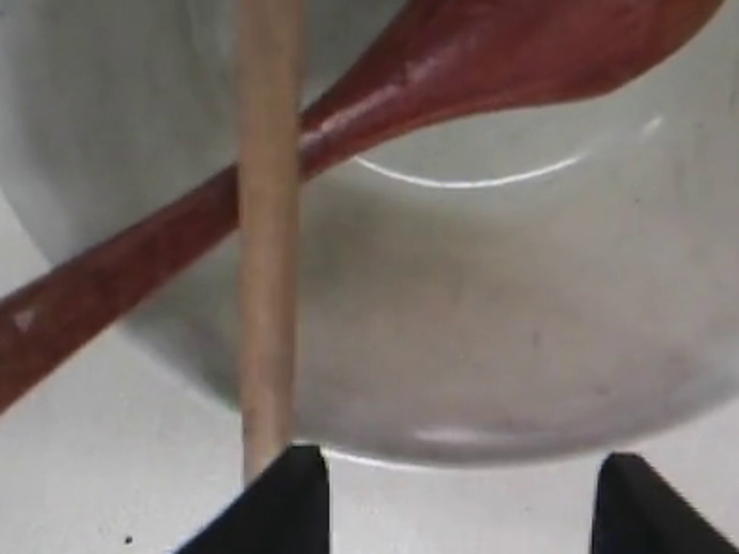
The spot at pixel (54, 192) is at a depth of 114 mm.
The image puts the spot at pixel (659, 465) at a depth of 219 mm.
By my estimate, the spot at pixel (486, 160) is 164 mm from the camera.
